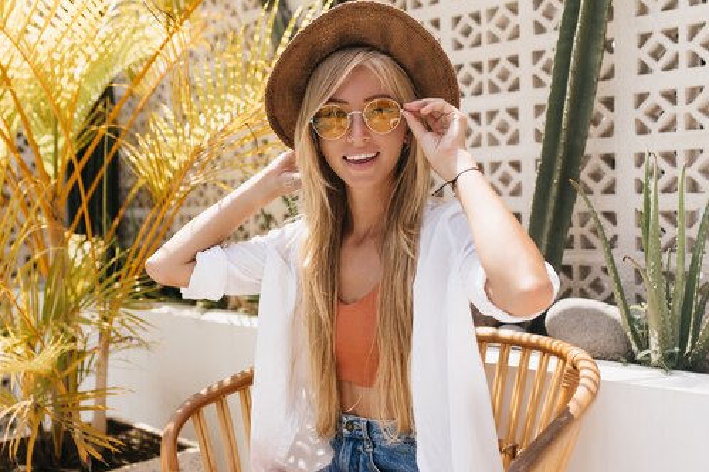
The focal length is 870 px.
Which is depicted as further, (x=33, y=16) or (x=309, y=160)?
(x=33, y=16)

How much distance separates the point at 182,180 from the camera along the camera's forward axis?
2.73m

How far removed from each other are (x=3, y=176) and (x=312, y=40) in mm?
1210

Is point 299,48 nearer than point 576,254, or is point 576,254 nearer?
point 299,48

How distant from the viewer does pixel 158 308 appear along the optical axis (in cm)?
352

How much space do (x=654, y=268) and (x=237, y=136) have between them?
204cm

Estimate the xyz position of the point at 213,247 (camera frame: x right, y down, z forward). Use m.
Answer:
(-0.33, 0.03, 2.01)

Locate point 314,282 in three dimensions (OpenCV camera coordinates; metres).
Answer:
(-0.09, 0.10, 1.85)

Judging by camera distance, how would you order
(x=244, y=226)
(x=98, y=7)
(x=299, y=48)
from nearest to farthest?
(x=299, y=48), (x=98, y=7), (x=244, y=226)

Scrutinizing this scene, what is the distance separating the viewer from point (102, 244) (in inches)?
109

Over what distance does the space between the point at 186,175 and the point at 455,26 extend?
3.55 ft

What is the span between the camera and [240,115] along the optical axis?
2668mm

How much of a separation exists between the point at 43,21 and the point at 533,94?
1.52 meters

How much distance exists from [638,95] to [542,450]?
1565 mm

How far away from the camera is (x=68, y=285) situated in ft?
8.52

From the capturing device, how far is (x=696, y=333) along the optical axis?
2.19 metres

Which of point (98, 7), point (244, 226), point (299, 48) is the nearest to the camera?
point (299, 48)

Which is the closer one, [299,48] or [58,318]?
[299,48]

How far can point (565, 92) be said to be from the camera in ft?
8.46

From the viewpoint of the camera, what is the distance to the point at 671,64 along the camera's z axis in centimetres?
258

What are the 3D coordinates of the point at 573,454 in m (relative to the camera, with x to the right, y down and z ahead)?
(0.50, 0.50, 2.00)

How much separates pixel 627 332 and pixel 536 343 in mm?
360

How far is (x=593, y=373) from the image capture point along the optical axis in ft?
5.70
